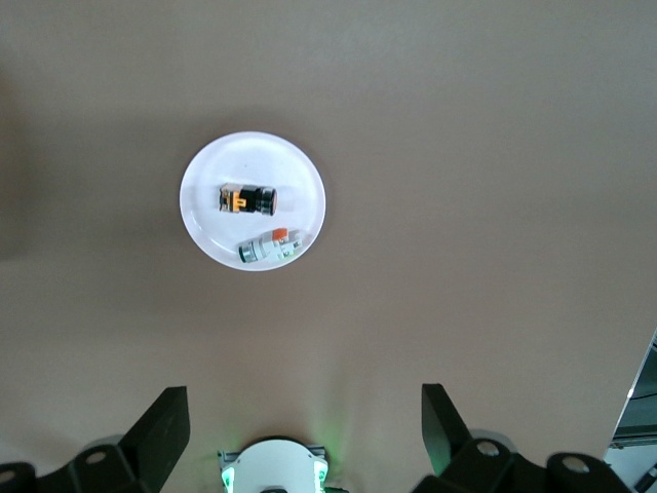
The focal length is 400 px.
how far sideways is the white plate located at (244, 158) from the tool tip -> Left 0.094m.
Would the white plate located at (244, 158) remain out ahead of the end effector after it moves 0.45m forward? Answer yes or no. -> No.
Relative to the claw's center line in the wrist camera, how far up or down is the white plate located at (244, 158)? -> Up 0.132m.
